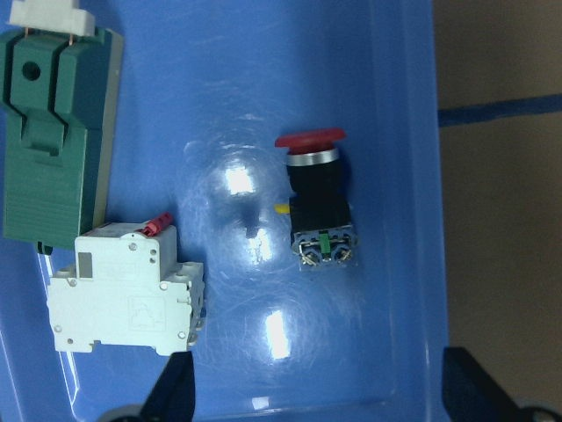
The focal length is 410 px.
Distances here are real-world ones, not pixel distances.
range the spot at <474, 344> to the spot at <147, 167>	232 mm.
viewer distance to the spot at <154, 367>	264 mm.
Distance (the spot at <45, 303>, the spot at <196, 156>)	130 mm.
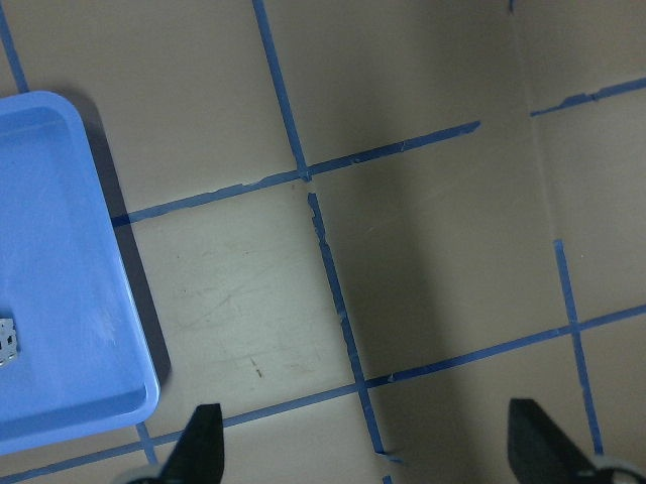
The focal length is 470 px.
range the spot at <54, 436> to the spot at <508, 310>	487 mm.
viewer distance to the spot at <624, 264>	502 mm.
Distance (the spot at <624, 264>, the spot at <565, 260>)	66 mm.
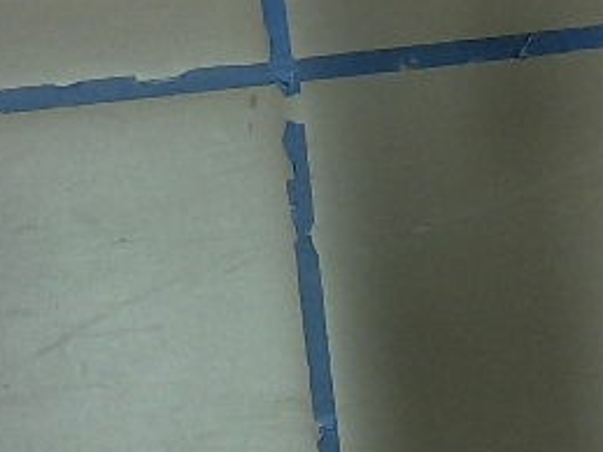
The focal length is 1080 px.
range the spot at <341, 285> to the spot at <217, 136>	80 mm.
viewer distance to the spot at <341, 285>	453 mm.
Distance (the spot at <231, 89>, the spot at <350, 441>)	158 mm.
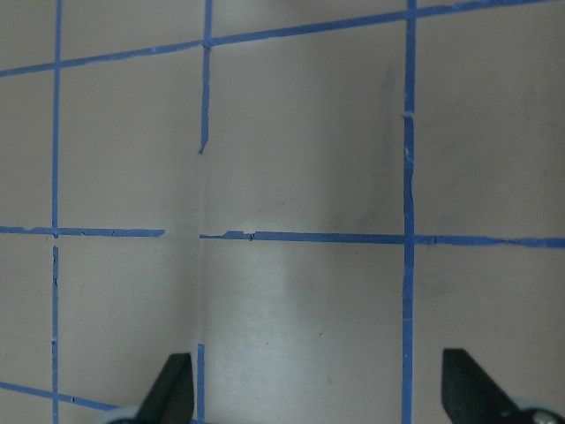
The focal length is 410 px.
range the spot at <420, 50> to the spot at <89, 58>	439 mm.
viewer distance to the spot at <442, 291>	421 mm.
Distance (the spot at <90, 379>, the spot at <217, 408>)	198 mm.
